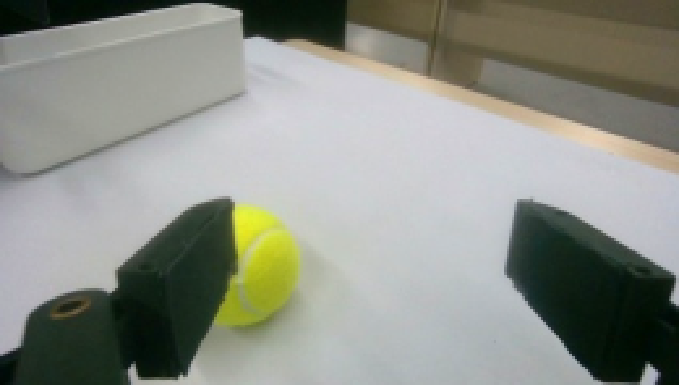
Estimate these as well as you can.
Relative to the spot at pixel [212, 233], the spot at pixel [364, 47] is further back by 282.8 centimeters.
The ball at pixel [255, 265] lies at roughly 17.2 centimeters from the camera.
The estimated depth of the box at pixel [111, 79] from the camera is 32.9 centimeters.
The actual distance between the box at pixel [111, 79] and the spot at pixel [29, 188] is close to 12.0 centimeters.
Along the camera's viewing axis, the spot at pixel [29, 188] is 30.2 centimeters out.
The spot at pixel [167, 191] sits 30.3 centimeters from the camera.
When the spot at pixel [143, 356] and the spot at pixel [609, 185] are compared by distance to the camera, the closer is the spot at pixel [143, 356].
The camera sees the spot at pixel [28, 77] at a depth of 28.3 centimeters.
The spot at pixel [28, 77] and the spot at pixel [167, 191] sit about 14.1 centimeters from each other.
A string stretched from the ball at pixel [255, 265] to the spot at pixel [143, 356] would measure 10.9 centimeters.
